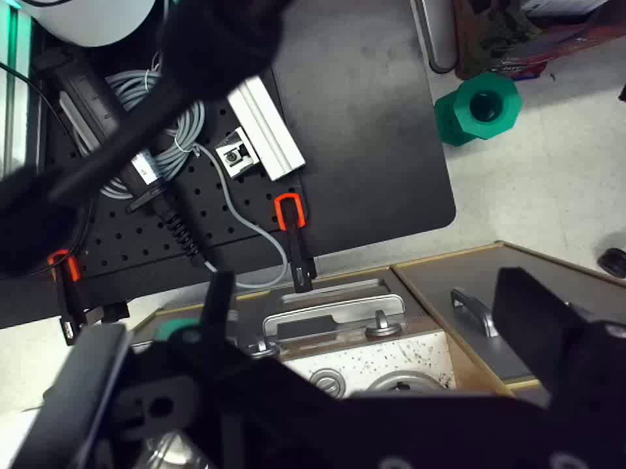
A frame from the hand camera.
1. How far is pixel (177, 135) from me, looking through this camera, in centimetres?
51.8 centimetres
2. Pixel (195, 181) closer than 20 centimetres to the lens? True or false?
False
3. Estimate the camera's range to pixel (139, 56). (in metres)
0.523 metres
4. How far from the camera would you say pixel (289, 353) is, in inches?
28.3 inches
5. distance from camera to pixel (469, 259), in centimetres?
108.8 centimetres
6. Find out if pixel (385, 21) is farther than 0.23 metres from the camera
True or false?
True
